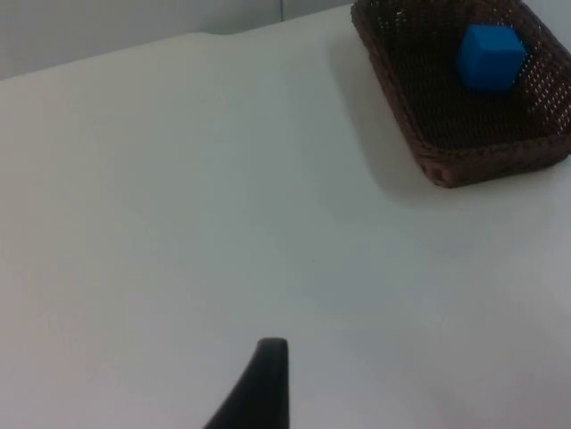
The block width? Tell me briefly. I'd say 7.0 centimetres.
